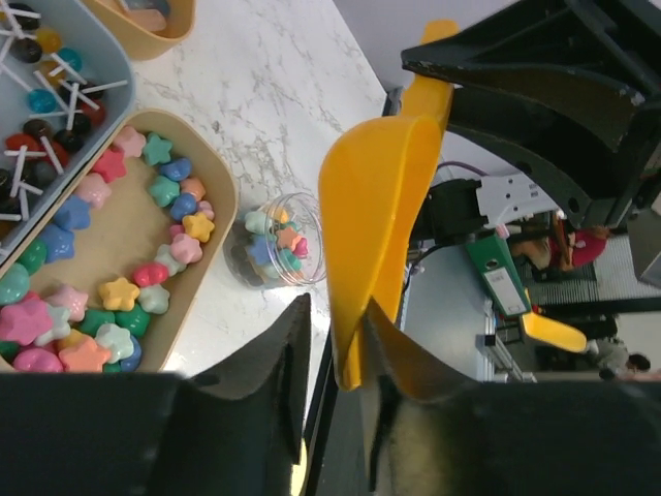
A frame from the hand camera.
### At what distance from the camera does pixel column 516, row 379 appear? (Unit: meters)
1.006 meters or so.

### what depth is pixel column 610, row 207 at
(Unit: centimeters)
That's 17.8 centimeters.

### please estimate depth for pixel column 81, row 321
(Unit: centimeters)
Approximately 24.1 centimeters.

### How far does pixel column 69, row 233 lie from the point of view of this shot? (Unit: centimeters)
Looks like 24.2 centimeters.

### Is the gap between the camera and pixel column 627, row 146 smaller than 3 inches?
No.

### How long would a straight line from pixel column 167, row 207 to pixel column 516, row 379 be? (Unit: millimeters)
Approximately 975 millimeters.

